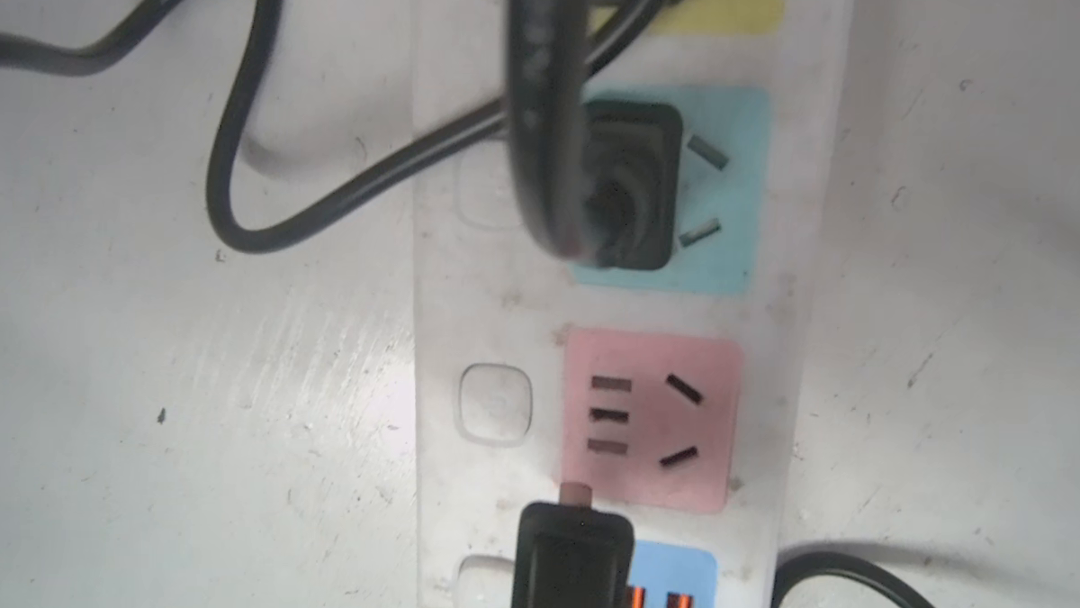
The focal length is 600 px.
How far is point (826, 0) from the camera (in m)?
0.102
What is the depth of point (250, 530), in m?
0.183
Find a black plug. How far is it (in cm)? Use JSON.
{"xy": [570, 564], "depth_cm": 9.4}
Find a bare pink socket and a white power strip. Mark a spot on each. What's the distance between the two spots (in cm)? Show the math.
Bare pink socket: at (650, 420), depth ~ 12.3 cm
White power strip: at (824, 125), depth ~ 10.6 cm
Offset across the image ~ 5.8 cm
Depth offset = 12.3 - 10.6 = 1.7 cm
Total distance = sqrt(offset across the image**2 + depth offset**2) = sqrt(5.8**2 + 1.7**2) = 6.0 cm
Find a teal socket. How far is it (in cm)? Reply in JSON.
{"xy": [733, 195], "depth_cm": 11.1}
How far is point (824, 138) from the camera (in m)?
0.107
